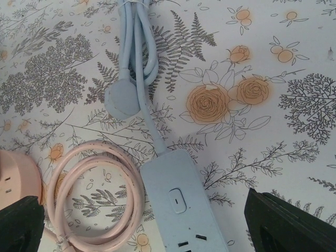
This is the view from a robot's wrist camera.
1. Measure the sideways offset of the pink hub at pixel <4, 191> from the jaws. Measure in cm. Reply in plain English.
The left/right displacement of the pink hub at pixel <4, 191> relative to the tool tip is 14.8 centimetres to the left.
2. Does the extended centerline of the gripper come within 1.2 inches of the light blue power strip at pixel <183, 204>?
no
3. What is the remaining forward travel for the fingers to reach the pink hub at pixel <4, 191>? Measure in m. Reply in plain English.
The remaining forward travel before the fingers are even with the pink hub at pixel <4, 191> is 0.104 metres.
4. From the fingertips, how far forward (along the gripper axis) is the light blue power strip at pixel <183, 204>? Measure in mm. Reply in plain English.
Projected onto the approach axis, the distance from the fingertips to the light blue power strip at pixel <183, 204> comes to 59 millimetres.
